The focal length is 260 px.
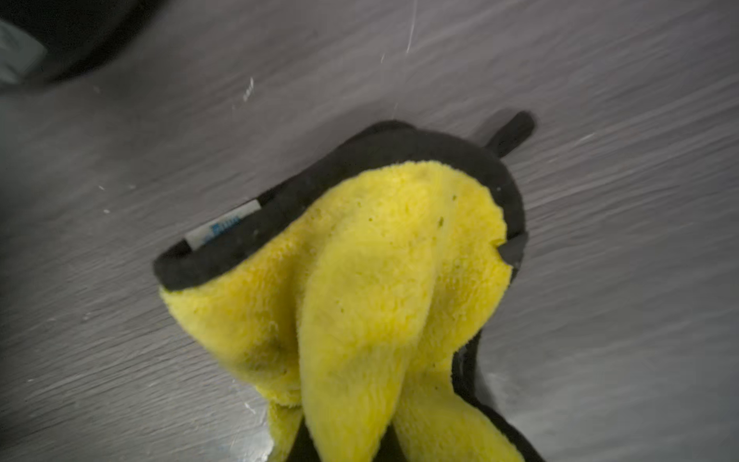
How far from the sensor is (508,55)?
0.411 ft

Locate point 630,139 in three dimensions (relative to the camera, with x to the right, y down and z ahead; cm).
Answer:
(11.1, -3.6, 11.8)

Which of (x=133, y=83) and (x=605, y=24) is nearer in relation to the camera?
(x=605, y=24)

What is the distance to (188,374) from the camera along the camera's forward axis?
0.135 m

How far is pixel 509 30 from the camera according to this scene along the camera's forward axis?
126 millimetres

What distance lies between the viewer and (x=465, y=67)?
0.416 ft

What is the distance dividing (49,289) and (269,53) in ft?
0.610

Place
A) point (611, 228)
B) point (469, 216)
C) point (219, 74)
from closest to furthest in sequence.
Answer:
point (469, 216) → point (611, 228) → point (219, 74)

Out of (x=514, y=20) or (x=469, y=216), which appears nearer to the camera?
(x=469, y=216)

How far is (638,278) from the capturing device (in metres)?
0.115

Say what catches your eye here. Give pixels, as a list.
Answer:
- yellow cloth (369, 279)

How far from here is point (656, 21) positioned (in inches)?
4.71

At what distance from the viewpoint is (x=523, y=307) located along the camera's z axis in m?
0.120

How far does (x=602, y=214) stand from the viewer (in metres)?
0.118

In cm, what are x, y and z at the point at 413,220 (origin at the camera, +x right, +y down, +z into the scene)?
(1.1, -0.3, 7.1)

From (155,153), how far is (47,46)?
73 millimetres

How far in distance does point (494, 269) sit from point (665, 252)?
8.7 cm

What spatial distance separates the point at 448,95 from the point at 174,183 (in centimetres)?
15.1
